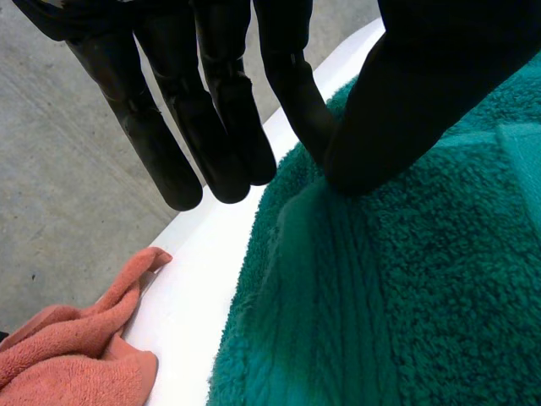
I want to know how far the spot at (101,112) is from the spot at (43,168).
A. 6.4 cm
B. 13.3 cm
B.
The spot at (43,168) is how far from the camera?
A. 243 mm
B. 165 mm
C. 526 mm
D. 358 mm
C.
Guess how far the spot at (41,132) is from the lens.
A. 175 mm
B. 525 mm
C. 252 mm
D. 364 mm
B.
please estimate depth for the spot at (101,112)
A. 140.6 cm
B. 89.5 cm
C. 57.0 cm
C.
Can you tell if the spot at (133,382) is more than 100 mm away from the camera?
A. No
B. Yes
B.
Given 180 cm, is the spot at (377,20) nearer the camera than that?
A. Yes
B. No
A.
